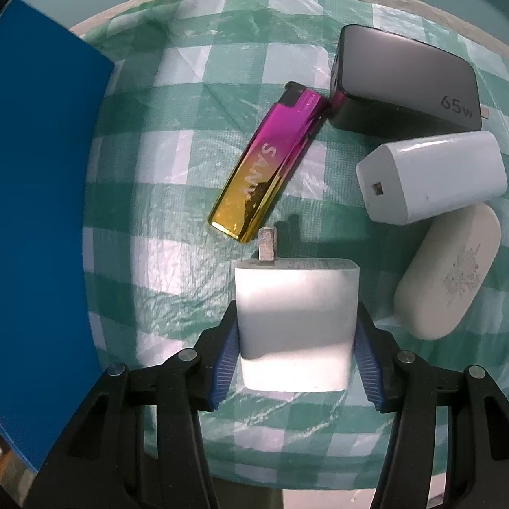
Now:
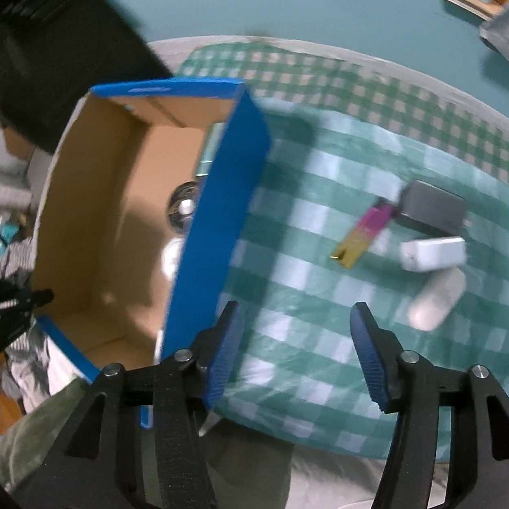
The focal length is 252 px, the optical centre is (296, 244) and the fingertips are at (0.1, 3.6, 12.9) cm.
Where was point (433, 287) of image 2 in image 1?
[444, 250]
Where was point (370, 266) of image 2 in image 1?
[296, 226]
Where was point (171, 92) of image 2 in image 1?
out of view
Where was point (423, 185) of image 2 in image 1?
[371, 33]
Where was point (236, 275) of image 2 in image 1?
[94, 283]
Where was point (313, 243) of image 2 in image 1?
[179, 204]
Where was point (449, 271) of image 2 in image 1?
[471, 213]
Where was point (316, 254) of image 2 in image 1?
[185, 222]
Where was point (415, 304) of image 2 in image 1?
[412, 288]
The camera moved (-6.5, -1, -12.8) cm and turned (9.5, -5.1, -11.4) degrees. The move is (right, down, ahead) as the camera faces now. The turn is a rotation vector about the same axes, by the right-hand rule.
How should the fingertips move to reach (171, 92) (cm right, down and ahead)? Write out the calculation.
In image 1: out of view, so can't triangulate
Estimated depth ~ 18.3 cm
Right of the camera ~ -11.7 cm
Down from the camera ~ -14.3 cm
From the fingertips = (right, down, depth) - fingertips = (-11.7, -14.3, 18.3) - (0.1, 3.6, 12.9) = (-11.8, -17.9, 5.4) cm
If I closed now, would that point be between the fingertips? no
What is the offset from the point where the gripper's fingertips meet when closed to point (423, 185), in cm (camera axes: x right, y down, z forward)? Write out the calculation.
In image 1: (371, 33)
Lens distortion: too large to triangulate
Estimated depth ~ 21.0 cm
Right of the camera ~ 12.0 cm
Down from the camera ~ -5.5 cm
From the fingertips = (right, down, depth) - fingertips = (12.0, -5.5, 21.0) - (0.1, 3.6, 12.9) = (11.9, -9.1, 8.1) cm
If I closed now, would that point be between the fingertips? no
